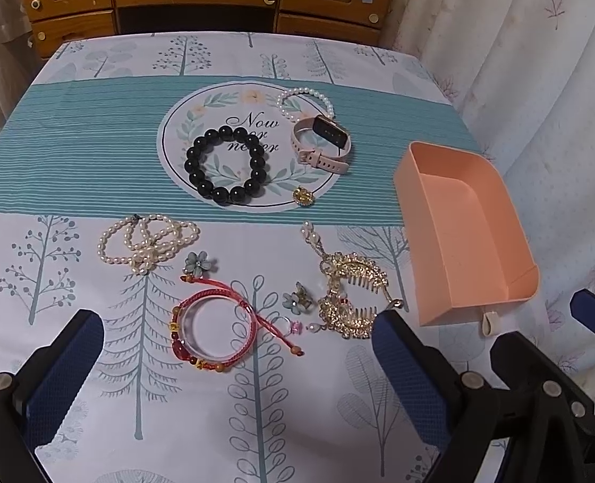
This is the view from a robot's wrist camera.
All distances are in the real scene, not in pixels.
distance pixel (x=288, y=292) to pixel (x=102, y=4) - 39.7 inches
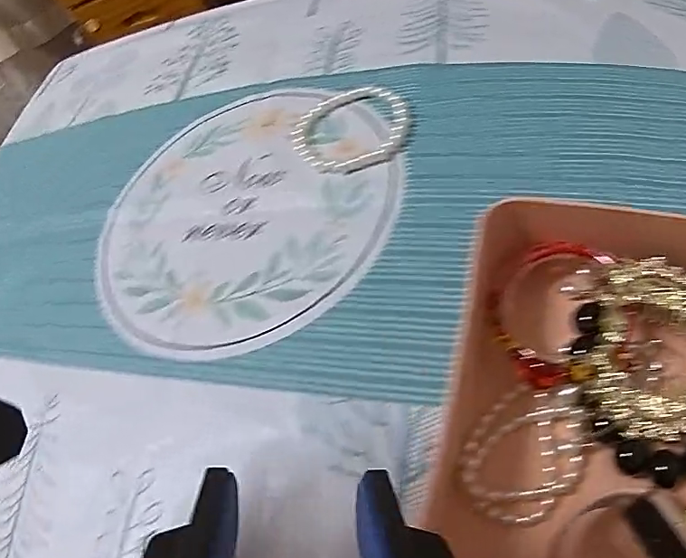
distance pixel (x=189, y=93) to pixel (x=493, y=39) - 9.3 inches
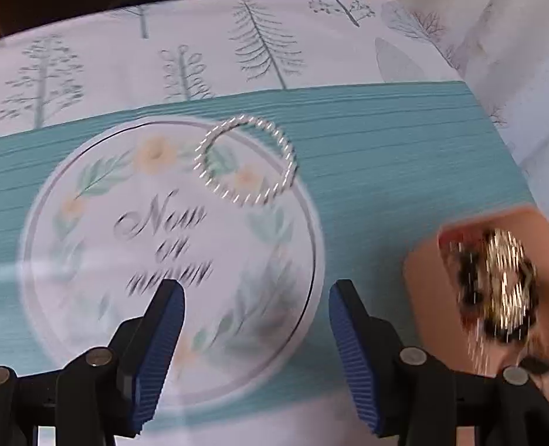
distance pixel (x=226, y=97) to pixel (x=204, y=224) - 4.4 inches
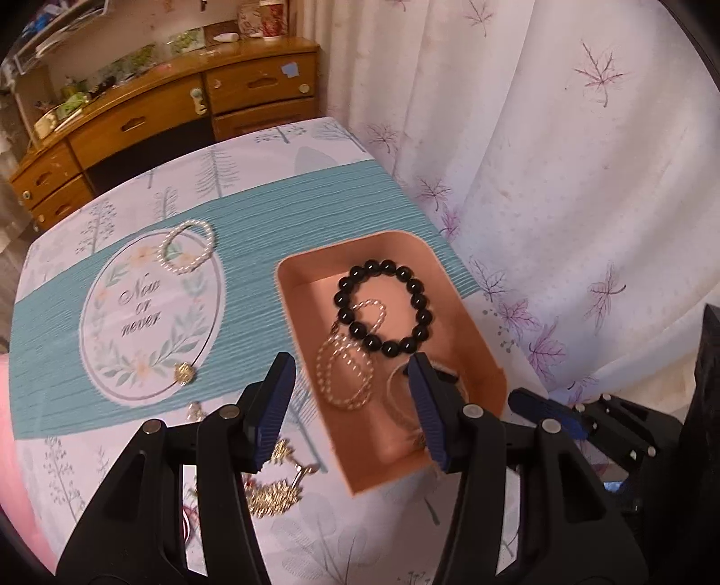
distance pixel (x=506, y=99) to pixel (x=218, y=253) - 14.5 inches
